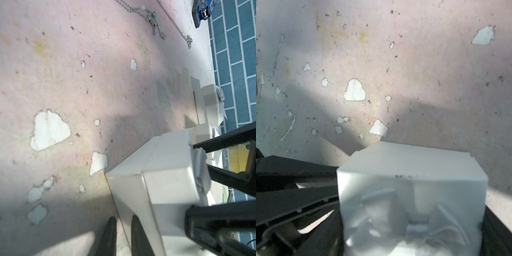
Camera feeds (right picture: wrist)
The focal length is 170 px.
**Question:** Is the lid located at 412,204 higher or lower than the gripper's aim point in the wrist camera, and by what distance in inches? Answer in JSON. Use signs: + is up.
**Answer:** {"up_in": 0.8}

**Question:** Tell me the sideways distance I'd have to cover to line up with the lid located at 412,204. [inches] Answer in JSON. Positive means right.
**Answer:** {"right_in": 0.1}

